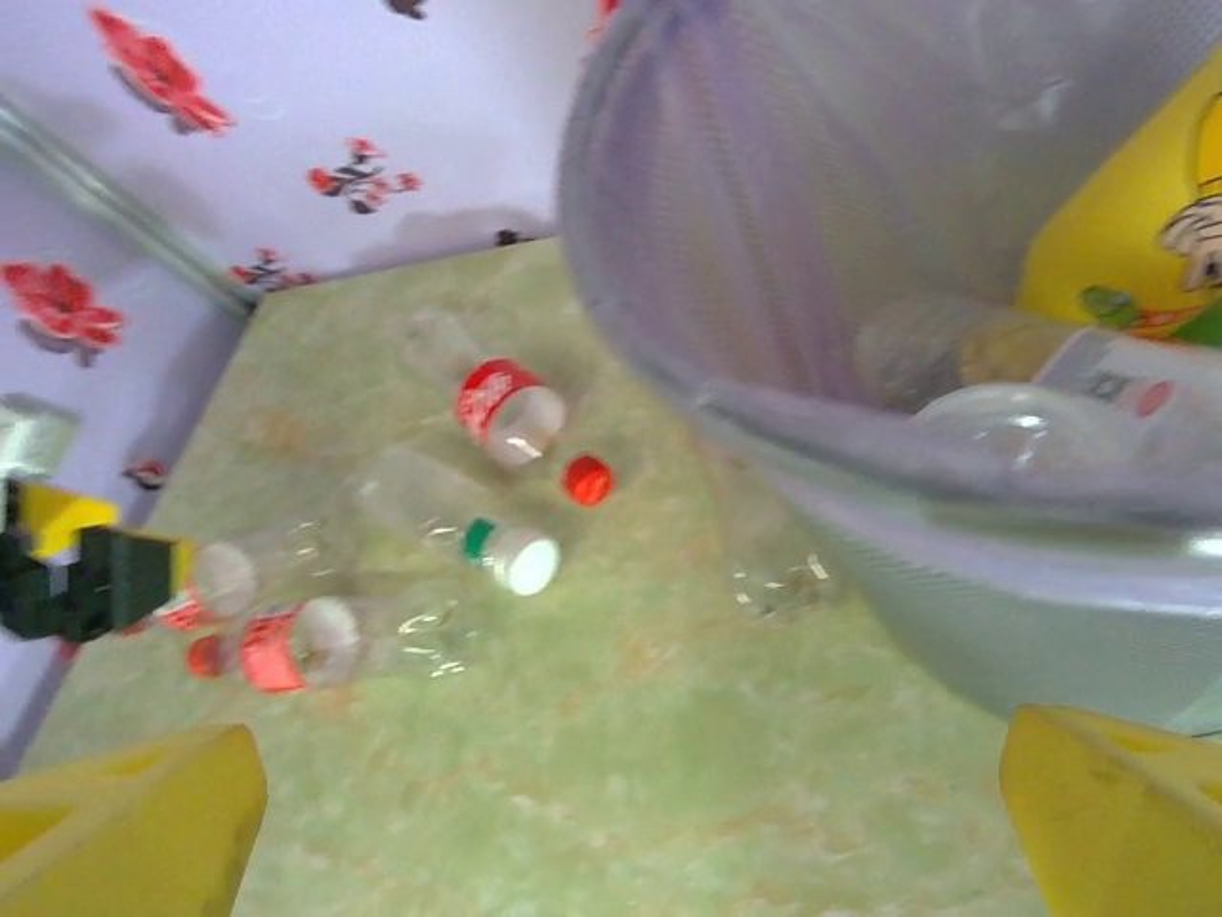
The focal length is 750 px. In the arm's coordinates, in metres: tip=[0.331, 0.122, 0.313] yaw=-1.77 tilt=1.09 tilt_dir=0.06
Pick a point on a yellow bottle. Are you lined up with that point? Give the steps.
Yellow bottle: at (1127, 256)
Where the gripper would land if it went straight down: (943, 896)
Offset right in the image ≈ 0.126 m
Offset up in the image ≈ 0.184 m
Image right, in the arm's axes = (cos(yaw), sin(yaw)) = (cos(-1.77), sin(-1.77)) = (-0.198, -0.980)
Image up, in the arm's axes = (-sin(yaw), cos(yaw)) = (0.980, -0.198)
Move = offset right * image right + offset up * image up = 0.126 * (-0.198, -0.980) + 0.184 * (0.980, -0.198) = (0.155, -0.160) m
Target = tip + move = (0.331, 0.122) + (0.155, -0.160) = (0.486, -0.038) m
Distance to move = sqrt(0.155^2 + (-0.160)^2) = 0.223 m
Lined up (within 0.02 m)? 0.223 >= 0.02, so no
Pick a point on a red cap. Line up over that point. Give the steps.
Red cap: at (587, 476)
Where the gripper would land if it went straight down: (943, 896)
Offset right in the image ≈ -0.148 m
Offset up in the image ≈ 0.230 m
Image right, in the arm's axes = (cos(yaw), sin(yaw)) = (cos(-1.77), sin(-1.77)) = (-0.198, -0.980)
Image up, in the arm's axes = (-sin(yaw), cos(yaw)) = (0.980, -0.198)
Move = offset right * image right + offset up * image up = -0.148 * (-0.198, -0.980) + 0.230 * (0.980, -0.198) = (0.255, 0.100) m
Target = tip + move = (0.331, 0.122) + (0.255, 0.100) = (0.586, 0.222) m
Distance to move = sqrt(0.255^2 + 0.100^2) = 0.274 m
Lined up to begin with (within 0.02 m)? 0.274 >= 0.02, so no
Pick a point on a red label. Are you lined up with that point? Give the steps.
Red label: at (499, 381)
Where the gripper would land if it went straight down: (943, 896)
Offset right in the image ≈ -0.203 m
Offset up in the image ≈ 0.310 m
Image right, in the arm's axes = (cos(yaw), sin(yaw)) = (cos(-1.77), sin(-1.77)) = (-0.198, -0.980)
Image up, in the arm's axes = (-sin(yaw), cos(yaw)) = (0.980, -0.198)
Move = offset right * image right + offset up * image up = -0.203 * (-0.198, -0.980) + 0.310 * (0.980, -0.198) = (0.344, 0.138) m
Target = tip + move = (0.331, 0.122) + (0.344, 0.138) = (0.675, 0.260) m
Distance to move = sqrt(0.344^2 + 0.138^2) = 0.371 m
Lined up (within 0.02 m)? 0.371 >= 0.02, so no
